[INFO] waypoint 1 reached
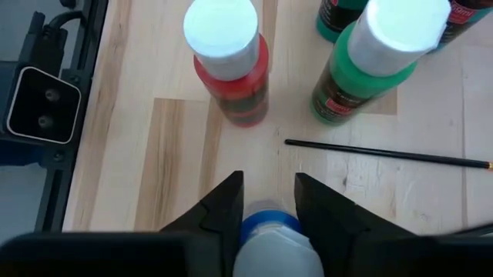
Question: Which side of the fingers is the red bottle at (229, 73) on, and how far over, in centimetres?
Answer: left: 1.7

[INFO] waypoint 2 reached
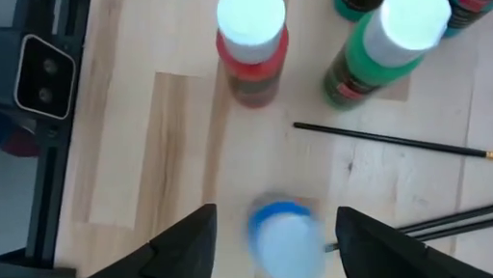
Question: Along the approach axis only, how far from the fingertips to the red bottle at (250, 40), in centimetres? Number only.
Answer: 3.5

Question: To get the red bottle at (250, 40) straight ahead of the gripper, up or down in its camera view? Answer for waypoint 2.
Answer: up

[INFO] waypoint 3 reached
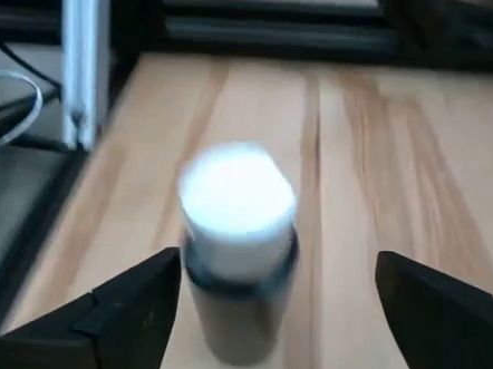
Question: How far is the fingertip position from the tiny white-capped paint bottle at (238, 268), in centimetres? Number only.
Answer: 2.5

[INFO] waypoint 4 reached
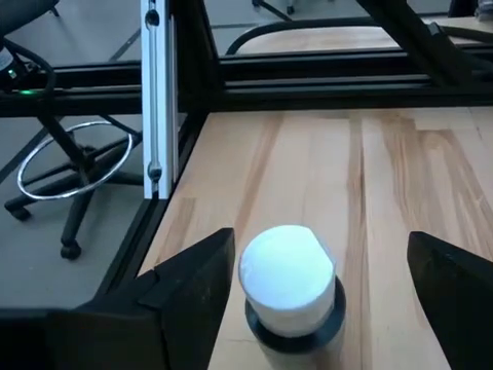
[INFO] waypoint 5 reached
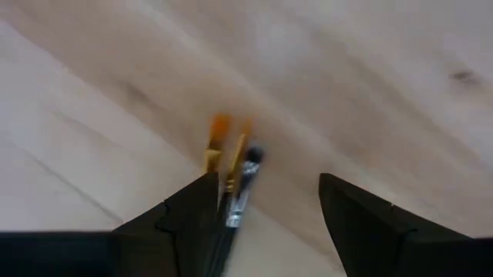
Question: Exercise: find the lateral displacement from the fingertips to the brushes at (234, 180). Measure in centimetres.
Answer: left: 1.6

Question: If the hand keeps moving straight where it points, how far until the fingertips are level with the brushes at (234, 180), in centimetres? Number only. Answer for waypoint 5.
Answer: 0.6

